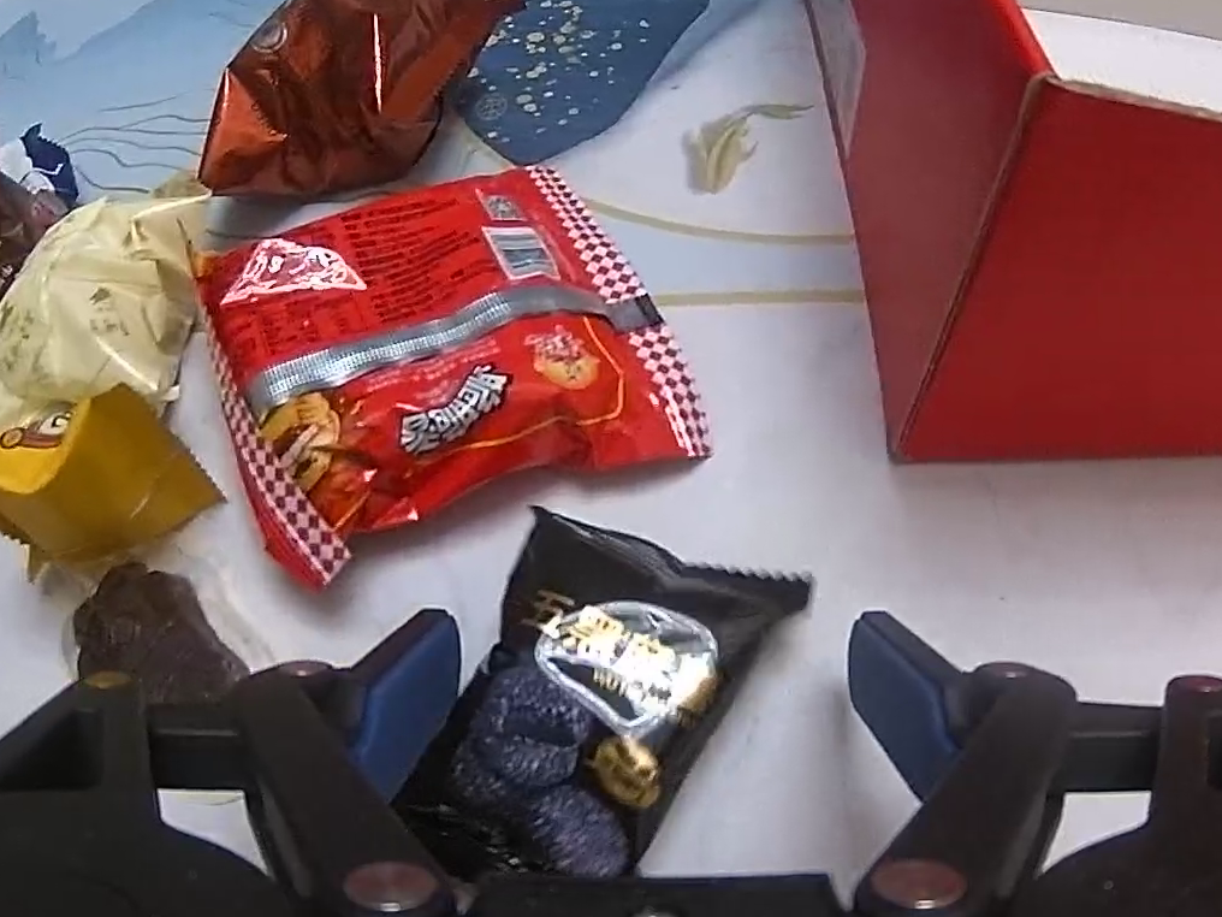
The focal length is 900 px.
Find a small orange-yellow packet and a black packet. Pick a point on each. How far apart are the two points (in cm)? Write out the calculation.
Small orange-yellow packet: at (92, 481), depth ≈ 15.5 cm
Black packet: at (559, 758), depth ≈ 14.2 cm
Offset in the image plane ≈ 10.7 cm
Depth offset = 15.5 − 14.2 = 1.3 cm
Distance = √(offset in the image plane² + depth offset²) = √(10.7² + 1.3²) = 10.8 cm
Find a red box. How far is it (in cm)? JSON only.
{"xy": [1215, 145], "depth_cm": 10.9}
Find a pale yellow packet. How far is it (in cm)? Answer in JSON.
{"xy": [99, 308], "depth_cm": 18.1}
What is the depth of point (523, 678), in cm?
14.8
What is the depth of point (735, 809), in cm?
16.0
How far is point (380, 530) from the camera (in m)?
0.18
